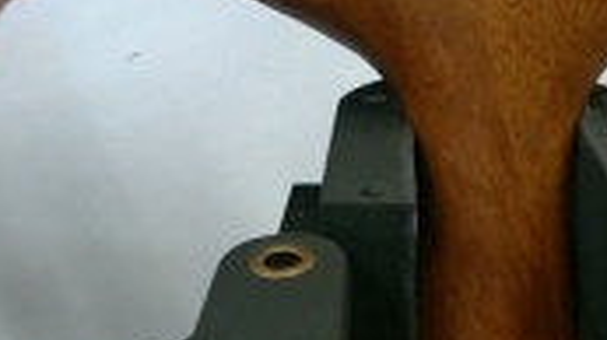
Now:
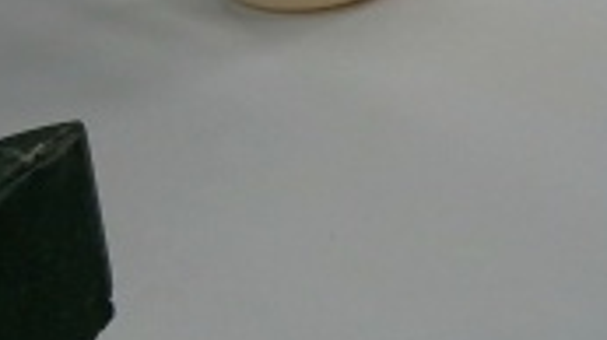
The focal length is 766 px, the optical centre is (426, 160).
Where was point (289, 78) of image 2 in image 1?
out of view
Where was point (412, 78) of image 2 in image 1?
out of view
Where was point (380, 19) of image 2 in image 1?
out of view
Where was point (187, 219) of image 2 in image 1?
out of view
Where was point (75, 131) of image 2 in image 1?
on the gripper
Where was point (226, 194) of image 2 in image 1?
out of view
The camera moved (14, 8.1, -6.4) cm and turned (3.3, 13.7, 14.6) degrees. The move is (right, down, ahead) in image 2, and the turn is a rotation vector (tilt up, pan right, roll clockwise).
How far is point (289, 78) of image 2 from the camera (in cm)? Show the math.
Match in image 1: out of view, so can't triangulate
Estimated depth: about 32.3 cm
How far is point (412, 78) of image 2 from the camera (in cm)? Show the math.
Match in image 1: out of view, so can't triangulate
Estimated depth: about 31.8 cm
